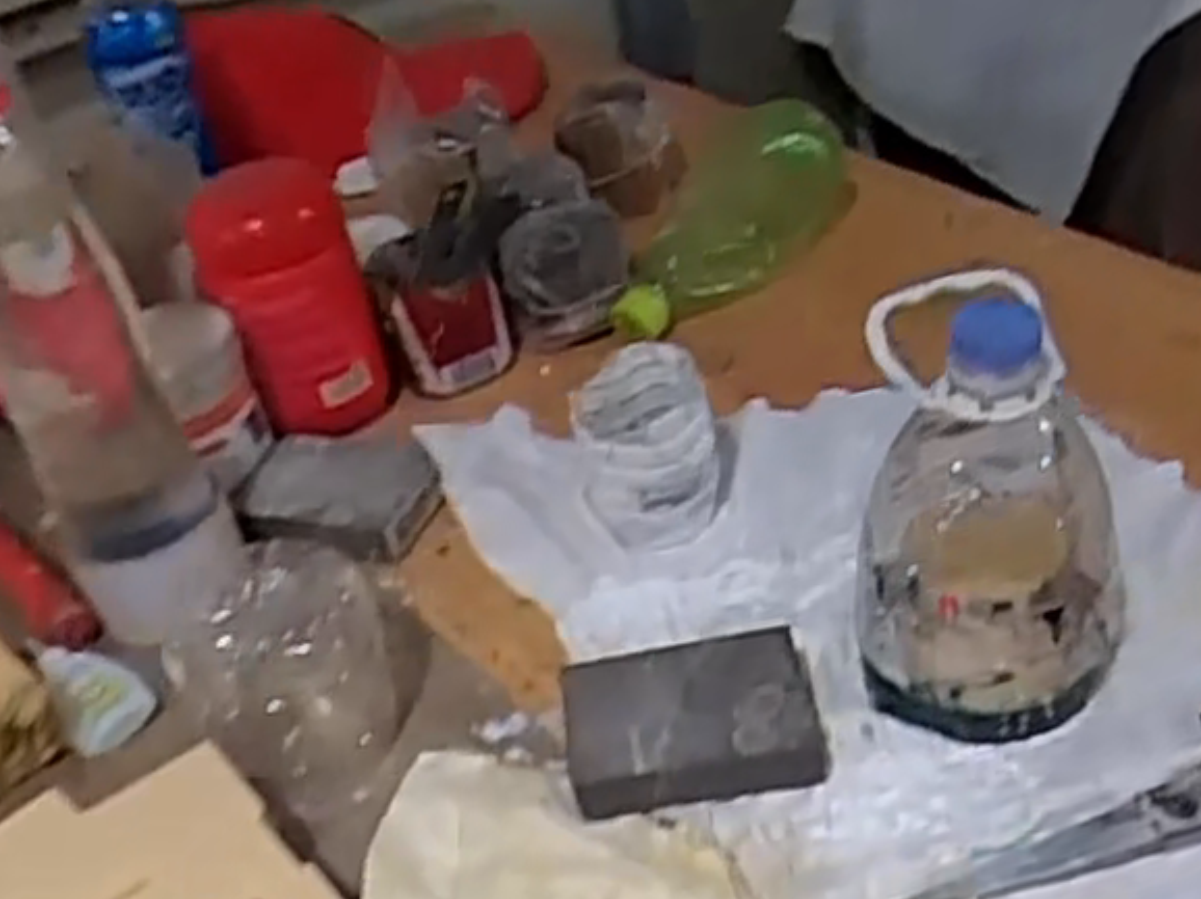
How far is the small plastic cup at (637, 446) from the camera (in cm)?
72.5
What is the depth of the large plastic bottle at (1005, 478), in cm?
58.6
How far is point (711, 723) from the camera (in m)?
0.607
